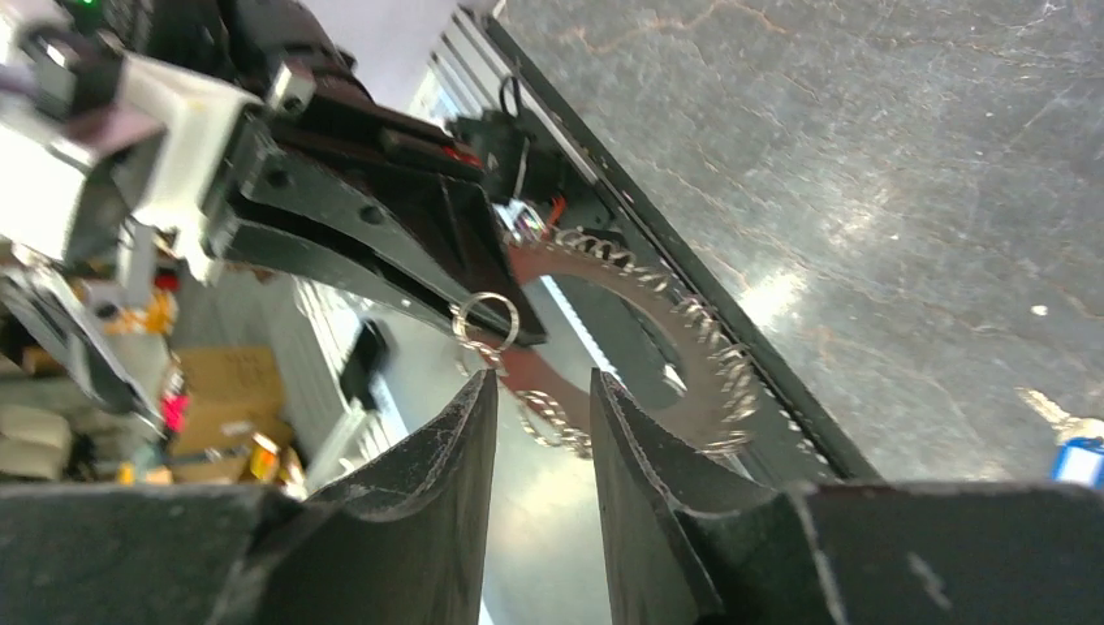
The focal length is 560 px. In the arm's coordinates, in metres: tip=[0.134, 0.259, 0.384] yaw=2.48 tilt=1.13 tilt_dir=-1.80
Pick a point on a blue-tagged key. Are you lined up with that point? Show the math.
Blue-tagged key: pixel (1074, 456)
Going straight down, the gripper lands at: (871, 361)
Error right in the picture ≈ 0.109 m
Error up in the picture ≈ -0.059 m
Picture right, in the arm's axes = (cos(yaw), sin(yaw)) = (cos(2.48), sin(2.48)) = (-0.789, 0.614)
Picture up, in the arm's axes = (-sin(yaw), cos(yaw)) = (-0.614, -0.789)
Move = error right × picture right + error up × picture up = 0.109 × (-0.789, 0.614) + (-0.059) × (-0.614, -0.789) = (-0.050, 0.113) m
Target = tip + move = (0.134, 0.259) + (-0.050, 0.113) = (0.084, 0.372) m
Distance to move = √((-0.050)² + 0.113²) = 0.124 m
Lined up (within 0.02 m)? 0.124 ≥ 0.02, so no
